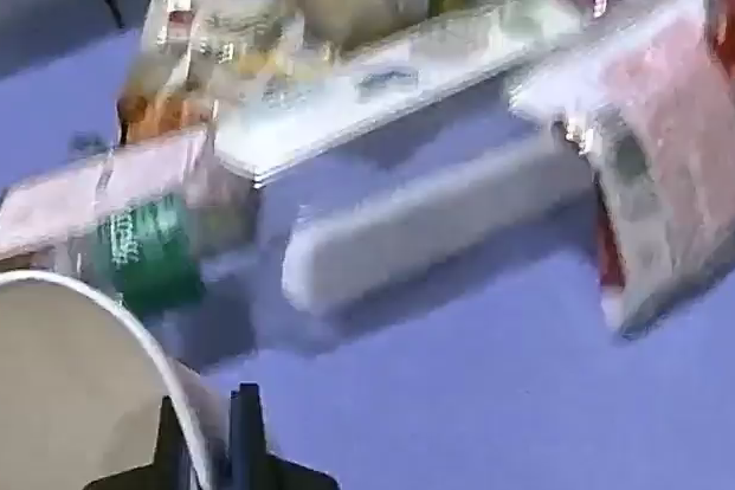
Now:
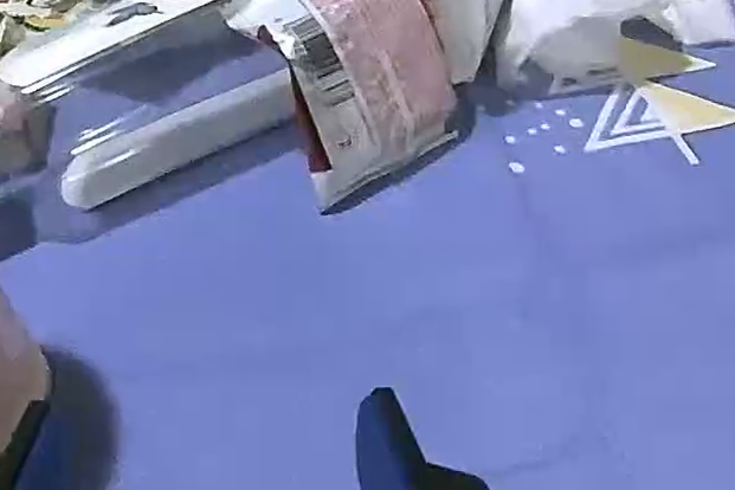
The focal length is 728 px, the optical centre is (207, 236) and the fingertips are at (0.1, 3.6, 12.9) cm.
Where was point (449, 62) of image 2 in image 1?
out of view
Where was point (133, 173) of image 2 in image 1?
[372, 266]
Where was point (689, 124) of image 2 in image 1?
out of view
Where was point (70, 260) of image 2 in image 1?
[305, 376]
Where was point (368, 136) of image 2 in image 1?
[670, 250]
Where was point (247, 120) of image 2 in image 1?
[508, 205]
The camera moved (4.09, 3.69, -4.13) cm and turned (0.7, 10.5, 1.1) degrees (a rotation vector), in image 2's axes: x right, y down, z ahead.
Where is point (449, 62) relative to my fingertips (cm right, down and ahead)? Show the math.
Match in image 1: out of view, so can't triangulate
Estimated depth: about 24.2 cm
Right of the camera: about 8.5 cm
Down from the camera: about -6.1 cm
Offset = (right, down, depth) - fingertips = (8.5, -6.1, 24.2) - (0.1, 3.6, 12.9) = (8.4, -9.7, 11.3) cm
Would closing now pinch that exact spot? no
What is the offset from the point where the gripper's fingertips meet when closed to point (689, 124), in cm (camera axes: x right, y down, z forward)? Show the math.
Match in image 1: out of view, so can't triangulate
Estimated depth: about 21.2 cm
Right of the camera: about 16.9 cm
Down from the camera: about -3.9 cm
Offset = (right, down, depth) - fingertips = (16.9, -3.9, 21.2) - (0.1, 3.6, 12.9) = (16.8, -7.5, 8.3) cm
Would closing now pinch that exact spot? no
